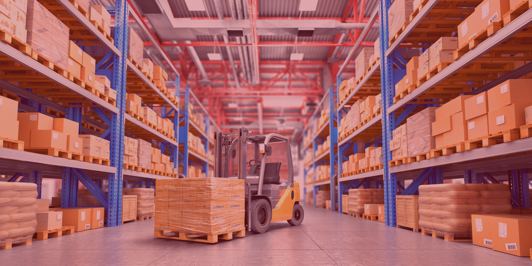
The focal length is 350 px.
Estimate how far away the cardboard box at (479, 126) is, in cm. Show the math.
Edges: (487, 113), (468, 139)
Physical size ≈ 41.1 cm
Apparent size = sqrt((487 - 468)^2 + (139 - 113)^2) = 32 px
Depth = focal length * physical size / apparent size = 350 * 41.1 / 32 = 449.5 cm
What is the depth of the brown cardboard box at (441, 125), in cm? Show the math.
Edges: (451, 115), (432, 135)
Physical size ≈ 41.6 cm
Apparent size = sqrt((451 - 432)^2 + (135 - 115)^2) = 28 px
Depth = focal length * physical size / apparent size = 350 * 41.6 / 28 = 520.0 cm
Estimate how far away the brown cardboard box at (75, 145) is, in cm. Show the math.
Edges: (74, 135), (74, 152)
Physical size ≈ 29.6 cm
Apparent size = 152 - 135 = 17 px
Depth = focal length * physical size / apparent size = 350 * 29.6 / 17 = 609.4 cm
